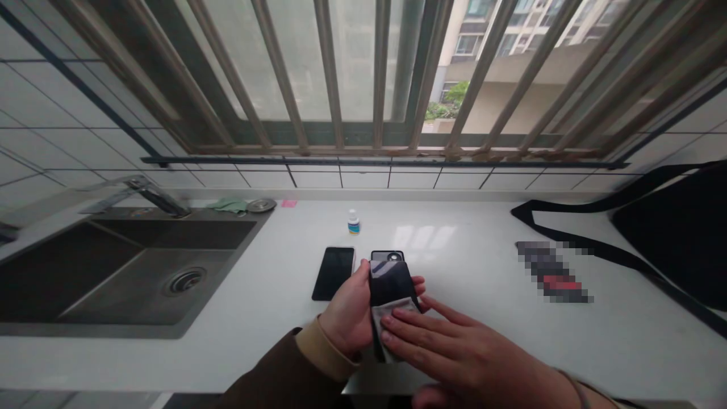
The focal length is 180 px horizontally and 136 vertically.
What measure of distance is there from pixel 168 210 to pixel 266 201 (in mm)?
240

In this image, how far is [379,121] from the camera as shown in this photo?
0.44 meters

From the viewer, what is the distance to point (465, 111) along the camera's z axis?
1.363 ft

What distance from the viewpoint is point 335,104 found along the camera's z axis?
41.1 cm

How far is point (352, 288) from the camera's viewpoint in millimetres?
259

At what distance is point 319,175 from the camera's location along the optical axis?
56.9cm

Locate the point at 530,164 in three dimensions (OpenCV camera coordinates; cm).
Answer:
(46.3, -15.6, 52.1)

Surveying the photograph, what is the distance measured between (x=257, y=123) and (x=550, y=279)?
80.2 centimetres

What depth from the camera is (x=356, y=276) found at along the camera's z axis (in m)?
0.28

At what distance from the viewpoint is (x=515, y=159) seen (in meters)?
0.50

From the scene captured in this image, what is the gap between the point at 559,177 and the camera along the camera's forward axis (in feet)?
1.96

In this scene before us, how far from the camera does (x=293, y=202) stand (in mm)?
601

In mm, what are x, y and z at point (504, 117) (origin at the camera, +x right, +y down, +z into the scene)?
(323, -281, 435)

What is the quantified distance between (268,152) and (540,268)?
2.469 ft

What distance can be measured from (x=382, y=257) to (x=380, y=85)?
19.74 inches

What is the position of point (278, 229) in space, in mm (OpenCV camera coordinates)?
(-260, 93, 521)

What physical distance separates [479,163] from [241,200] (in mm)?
749
